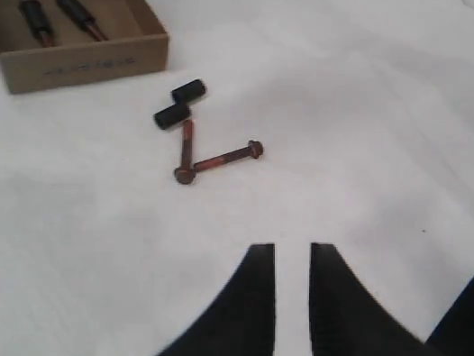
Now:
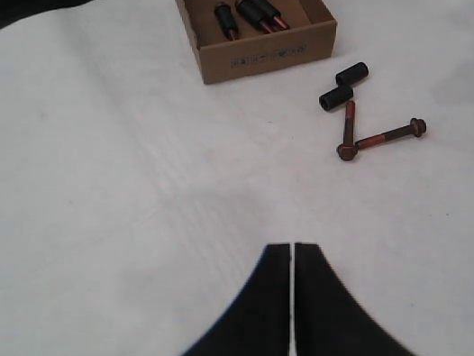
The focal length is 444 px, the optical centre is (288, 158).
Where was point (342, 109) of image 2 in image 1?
[180, 128]
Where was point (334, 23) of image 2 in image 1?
[167, 38]
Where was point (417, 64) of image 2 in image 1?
[254, 83]
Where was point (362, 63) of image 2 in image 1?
[199, 81]
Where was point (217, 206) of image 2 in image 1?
[26, 245]
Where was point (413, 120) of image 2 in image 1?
[250, 142]
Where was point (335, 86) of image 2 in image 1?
[171, 103]
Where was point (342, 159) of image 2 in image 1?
[180, 182]
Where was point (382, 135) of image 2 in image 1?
[220, 157]
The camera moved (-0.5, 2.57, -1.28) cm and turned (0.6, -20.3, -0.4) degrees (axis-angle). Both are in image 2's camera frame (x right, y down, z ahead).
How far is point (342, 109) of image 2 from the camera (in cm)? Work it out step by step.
Same point in image 1: (180, 128)
Lens distortion: small
Corrected for the turn = (180, 128) rotated by (-0.6, 20.3, 0.4) degrees = (340, 133)
Parallax in y = 133 - 109 = 24 px
Pixels from centre = 133 - 158 = -25 px
Depth = (focal length * move down - pixels from centre * move ahead) / parallax = (444 * 2.57 - (-25) * (-1.28)) / 24 = (1141.08 - 32) / 24 = 1109.08 / 24 = 46.2 cm
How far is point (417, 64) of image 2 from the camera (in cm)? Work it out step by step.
Same point in image 1: (254, 83)
Lens distortion: small
Corrected for the turn = (254, 83) rotated by (-0.6, 20.3, 0.4) degrees = (415, 85)
Parallax in y = 85 - 64 = 21 px
Pixels from centre = 85 - 158 = -73 px
Depth = (focal length * move down - pixels from centre * move ahead) / parallax = (444 * 2.57 - (-73) * (-1.28)) / 21 = (1141.08 - 93.44) / 21 = 1047.64 / 21 = 49.9 cm
